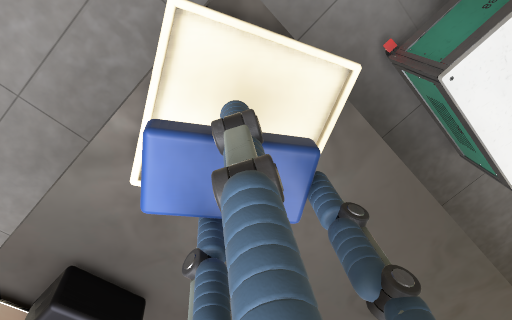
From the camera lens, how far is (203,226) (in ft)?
0.576

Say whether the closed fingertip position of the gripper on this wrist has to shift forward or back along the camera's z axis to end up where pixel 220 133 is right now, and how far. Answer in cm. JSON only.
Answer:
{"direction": "back", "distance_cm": 5.2}

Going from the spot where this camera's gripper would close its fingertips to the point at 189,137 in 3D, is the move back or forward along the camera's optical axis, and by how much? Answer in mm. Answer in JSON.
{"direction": "back", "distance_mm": 22}

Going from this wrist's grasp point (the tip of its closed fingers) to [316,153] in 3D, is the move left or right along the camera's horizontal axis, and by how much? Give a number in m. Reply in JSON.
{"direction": "right", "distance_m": 0.030}

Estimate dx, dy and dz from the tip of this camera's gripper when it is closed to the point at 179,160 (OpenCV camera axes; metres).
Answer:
(-0.038, -0.013, -0.018)

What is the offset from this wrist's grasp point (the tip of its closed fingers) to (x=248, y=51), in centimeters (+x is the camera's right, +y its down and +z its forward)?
(-0.6, -8.9, 5.2)

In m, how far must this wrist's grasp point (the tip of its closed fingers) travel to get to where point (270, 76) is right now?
0.098

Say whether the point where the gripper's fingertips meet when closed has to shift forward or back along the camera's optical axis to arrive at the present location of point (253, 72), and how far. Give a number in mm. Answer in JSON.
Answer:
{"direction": "forward", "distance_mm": 60}

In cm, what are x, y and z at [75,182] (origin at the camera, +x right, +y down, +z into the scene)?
(-15.4, 1.9, 27.6)

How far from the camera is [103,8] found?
0.892 metres

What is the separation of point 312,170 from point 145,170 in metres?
0.085

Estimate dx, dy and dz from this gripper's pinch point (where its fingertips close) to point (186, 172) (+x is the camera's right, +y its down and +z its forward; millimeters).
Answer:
(-36, -7, -14)

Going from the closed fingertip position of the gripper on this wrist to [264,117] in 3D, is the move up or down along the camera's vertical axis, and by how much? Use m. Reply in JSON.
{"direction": "up", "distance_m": 0.046}

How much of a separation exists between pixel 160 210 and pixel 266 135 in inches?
2.68

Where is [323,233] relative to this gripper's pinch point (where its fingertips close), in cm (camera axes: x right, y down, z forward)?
(7.1, 6.6, 17.1)

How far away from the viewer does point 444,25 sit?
914mm

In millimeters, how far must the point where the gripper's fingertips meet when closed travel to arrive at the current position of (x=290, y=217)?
28

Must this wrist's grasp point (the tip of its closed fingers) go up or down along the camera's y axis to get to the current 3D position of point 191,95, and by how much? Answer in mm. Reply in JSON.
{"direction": "up", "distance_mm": 60}

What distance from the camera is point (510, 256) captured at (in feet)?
5.529

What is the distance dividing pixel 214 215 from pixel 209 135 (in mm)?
46
